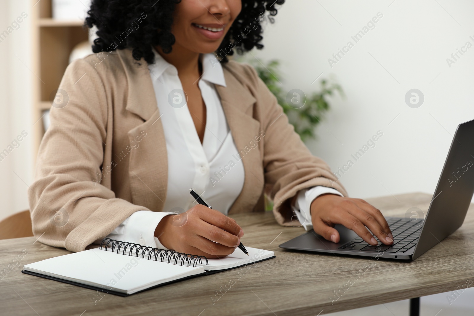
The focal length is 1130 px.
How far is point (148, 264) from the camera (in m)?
1.72
